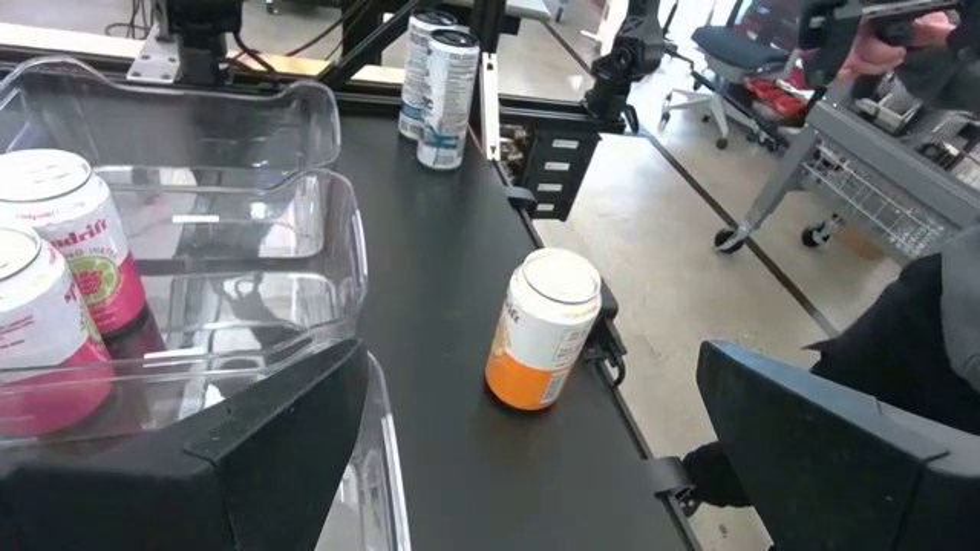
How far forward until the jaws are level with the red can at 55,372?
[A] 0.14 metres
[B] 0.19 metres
A
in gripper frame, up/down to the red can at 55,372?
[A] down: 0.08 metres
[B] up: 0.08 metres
A
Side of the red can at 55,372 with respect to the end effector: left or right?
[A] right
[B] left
B
